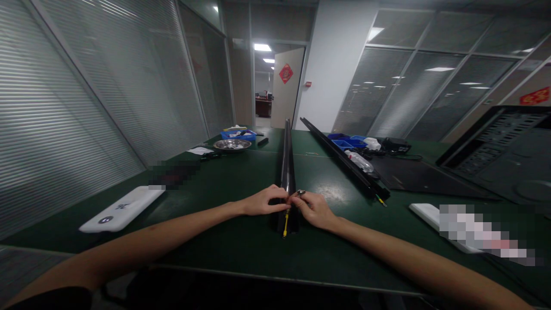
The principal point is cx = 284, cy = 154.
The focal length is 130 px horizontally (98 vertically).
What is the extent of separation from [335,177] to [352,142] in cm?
50.6

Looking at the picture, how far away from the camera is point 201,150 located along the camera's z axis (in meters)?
0.709

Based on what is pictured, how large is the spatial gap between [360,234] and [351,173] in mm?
356

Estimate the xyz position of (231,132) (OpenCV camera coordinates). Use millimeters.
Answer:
(-350, -194, 879)

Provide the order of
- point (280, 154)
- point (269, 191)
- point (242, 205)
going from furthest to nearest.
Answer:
point (280, 154)
point (269, 191)
point (242, 205)

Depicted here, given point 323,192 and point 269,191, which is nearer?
point 269,191

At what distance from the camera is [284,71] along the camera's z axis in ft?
9.310

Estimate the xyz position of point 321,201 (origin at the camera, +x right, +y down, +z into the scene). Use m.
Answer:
(0.086, 0.149, 0.316)

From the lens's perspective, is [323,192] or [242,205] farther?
[323,192]

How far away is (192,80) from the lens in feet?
5.881

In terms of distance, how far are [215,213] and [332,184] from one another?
0.409m

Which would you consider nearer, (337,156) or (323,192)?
(323,192)

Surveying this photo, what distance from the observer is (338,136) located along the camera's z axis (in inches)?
40.52

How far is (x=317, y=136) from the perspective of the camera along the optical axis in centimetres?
107.9

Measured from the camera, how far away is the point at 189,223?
26.7cm

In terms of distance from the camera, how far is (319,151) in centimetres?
83.7

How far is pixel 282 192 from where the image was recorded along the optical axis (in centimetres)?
36.4

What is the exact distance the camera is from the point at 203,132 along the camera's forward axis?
7.511ft

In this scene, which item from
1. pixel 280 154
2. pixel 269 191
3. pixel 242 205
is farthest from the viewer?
pixel 280 154

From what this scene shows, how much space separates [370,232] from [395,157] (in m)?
0.824

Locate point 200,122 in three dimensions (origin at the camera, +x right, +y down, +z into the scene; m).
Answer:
(-1.373, -0.688, 2.181)

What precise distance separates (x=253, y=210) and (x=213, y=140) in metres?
0.743

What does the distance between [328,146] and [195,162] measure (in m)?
0.740
